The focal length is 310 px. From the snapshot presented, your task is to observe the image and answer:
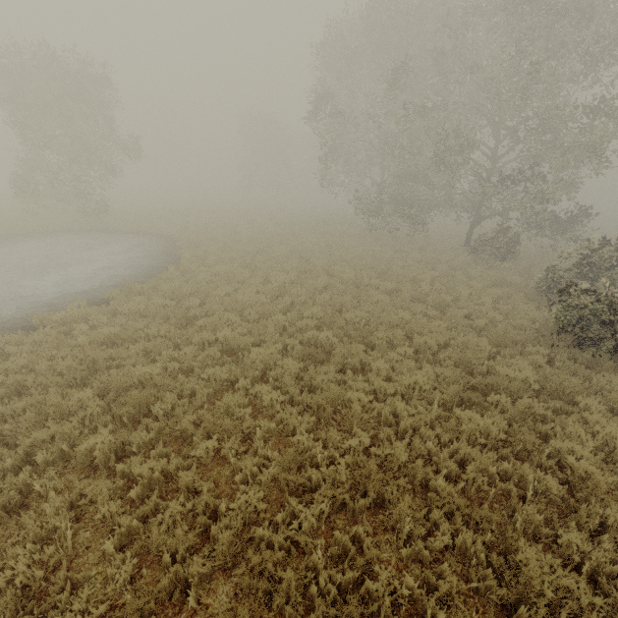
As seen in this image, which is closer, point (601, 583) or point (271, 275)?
point (601, 583)

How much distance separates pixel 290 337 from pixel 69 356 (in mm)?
5635

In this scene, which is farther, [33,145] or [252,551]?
[33,145]

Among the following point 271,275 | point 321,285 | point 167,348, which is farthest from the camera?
point 271,275

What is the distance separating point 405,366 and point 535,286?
31.8 ft

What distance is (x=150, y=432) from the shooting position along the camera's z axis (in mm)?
6130

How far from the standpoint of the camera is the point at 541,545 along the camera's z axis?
4.36 metres

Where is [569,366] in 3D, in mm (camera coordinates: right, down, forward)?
(7206, 1604, 8686)

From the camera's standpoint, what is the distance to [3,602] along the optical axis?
3447 mm

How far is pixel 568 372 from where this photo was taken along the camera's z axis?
837cm

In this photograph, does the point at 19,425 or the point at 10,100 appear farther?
the point at 10,100

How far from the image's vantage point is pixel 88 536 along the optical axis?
14.2 feet

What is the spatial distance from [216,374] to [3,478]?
12.3 ft

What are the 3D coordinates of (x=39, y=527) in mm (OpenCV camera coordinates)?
(-3864, 3130, 4503)

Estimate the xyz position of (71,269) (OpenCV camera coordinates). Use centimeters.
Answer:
(-1157, -191, 1532)

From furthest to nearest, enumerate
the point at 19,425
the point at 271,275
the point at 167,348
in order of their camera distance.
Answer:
the point at 271,275, the point at 167,348, the point at 19,425

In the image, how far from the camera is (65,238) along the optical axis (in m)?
21.0

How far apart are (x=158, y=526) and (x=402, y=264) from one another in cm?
1598

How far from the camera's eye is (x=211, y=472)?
5.46 meters

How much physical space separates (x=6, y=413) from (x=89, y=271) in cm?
1112

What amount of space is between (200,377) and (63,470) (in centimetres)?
304

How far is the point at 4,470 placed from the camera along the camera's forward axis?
5065mm

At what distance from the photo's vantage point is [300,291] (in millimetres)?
12504
